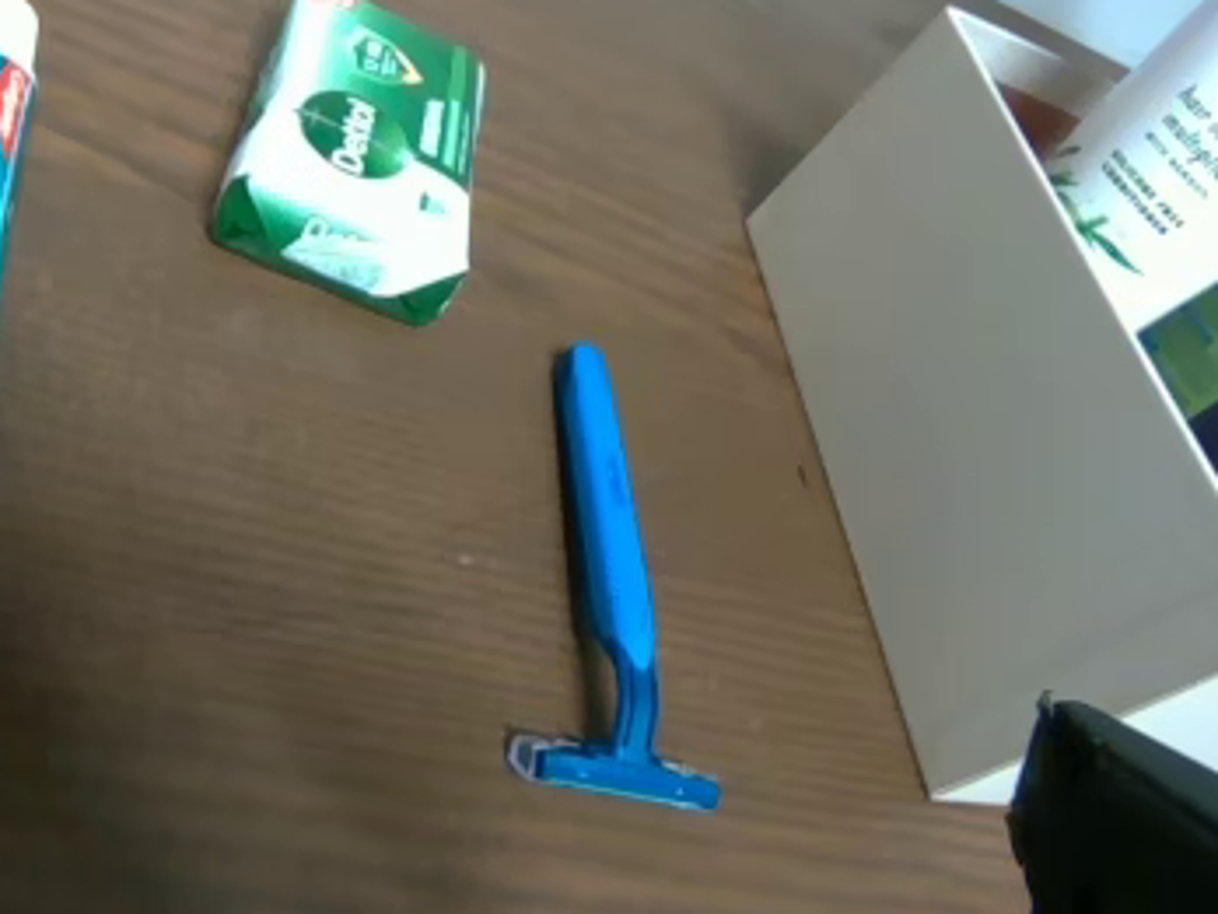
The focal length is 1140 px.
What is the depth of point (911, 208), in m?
0.31
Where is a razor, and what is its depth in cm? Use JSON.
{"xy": [610, 768], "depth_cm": 21.7}
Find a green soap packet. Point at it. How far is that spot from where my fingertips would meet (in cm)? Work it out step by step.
Where the fingertips would meet: at (443, 772), depth ≈ 9.5 cm
Green soap packet: at (348, 187), depth ≈ 25.5 cm
Forward = object depth − fingertip depth = 25.5 − 9.5 = 16.0 cm
Right of the fingertips ≈ -2.3 cm
Down from the fingertips ≈ -7.5 cm
Straight-line distance = √(forward² + right² + down²) = √(16.0² + (-2.3)² + (-7.5)²) = 17.8 cm
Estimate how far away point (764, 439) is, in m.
0.32
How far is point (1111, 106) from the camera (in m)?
0.30
